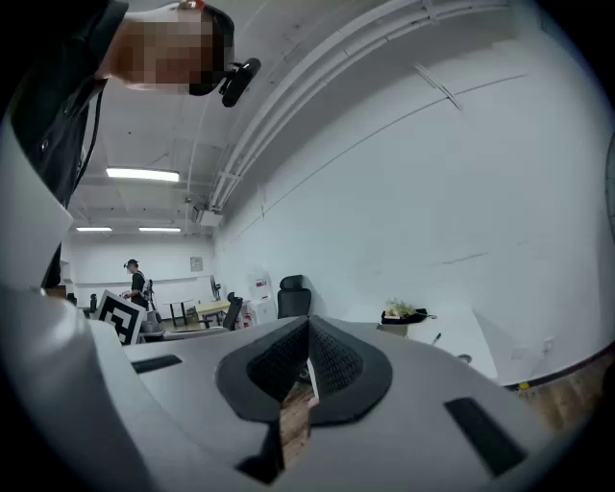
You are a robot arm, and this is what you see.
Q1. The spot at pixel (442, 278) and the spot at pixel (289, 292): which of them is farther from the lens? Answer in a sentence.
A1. The spot at pixel (289, 292) is the more distant one.

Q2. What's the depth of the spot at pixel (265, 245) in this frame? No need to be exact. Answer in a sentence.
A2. It's 85 in away.

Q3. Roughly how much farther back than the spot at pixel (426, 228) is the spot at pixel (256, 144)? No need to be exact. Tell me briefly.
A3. 29 in more distance.

